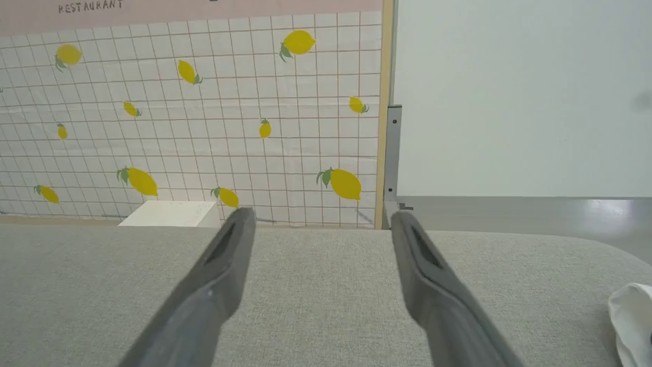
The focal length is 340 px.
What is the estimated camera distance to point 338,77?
0.815 metres

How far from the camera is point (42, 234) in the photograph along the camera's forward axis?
440mm

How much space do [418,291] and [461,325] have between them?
0.014 m

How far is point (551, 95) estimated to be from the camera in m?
0.954

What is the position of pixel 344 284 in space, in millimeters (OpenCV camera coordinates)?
(18, 96, 326)

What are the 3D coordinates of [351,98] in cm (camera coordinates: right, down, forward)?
(6.3, -20.4, 83.1)

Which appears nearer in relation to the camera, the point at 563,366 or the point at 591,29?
the point at 563,366

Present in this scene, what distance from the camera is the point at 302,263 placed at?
0.361 m

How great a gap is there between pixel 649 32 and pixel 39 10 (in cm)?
153.6

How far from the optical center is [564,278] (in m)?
0.336

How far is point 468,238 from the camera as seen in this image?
1.364 ft

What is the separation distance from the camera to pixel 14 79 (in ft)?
2.882

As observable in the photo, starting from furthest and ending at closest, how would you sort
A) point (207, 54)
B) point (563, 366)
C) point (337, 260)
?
point (207, 54), point (337, 260), point (563, 366)

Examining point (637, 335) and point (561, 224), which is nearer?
point (637, 335)

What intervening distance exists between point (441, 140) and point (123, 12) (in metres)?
0.910

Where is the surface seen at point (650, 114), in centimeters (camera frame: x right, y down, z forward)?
(89.8, -19.2, 95.1)

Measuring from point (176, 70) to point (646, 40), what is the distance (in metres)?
1.195

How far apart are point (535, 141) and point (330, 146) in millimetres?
610

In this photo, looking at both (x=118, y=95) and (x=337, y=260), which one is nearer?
(x=337, y=260)

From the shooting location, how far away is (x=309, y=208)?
968 mm

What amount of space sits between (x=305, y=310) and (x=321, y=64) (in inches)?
25.29

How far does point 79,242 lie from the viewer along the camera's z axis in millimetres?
415

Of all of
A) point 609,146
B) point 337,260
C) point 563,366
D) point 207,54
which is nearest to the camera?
point 563,366
